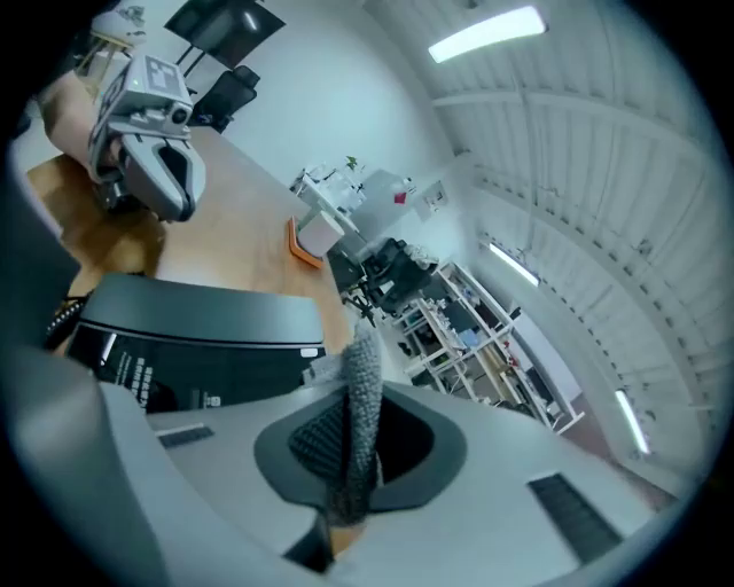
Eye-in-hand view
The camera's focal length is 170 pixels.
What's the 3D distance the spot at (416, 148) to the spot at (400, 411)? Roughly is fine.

2.9 m

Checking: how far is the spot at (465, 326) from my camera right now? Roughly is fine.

2.5 m

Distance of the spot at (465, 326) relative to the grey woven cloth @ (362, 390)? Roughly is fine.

2.9 m

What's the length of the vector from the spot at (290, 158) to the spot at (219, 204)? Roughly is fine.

2.1 m

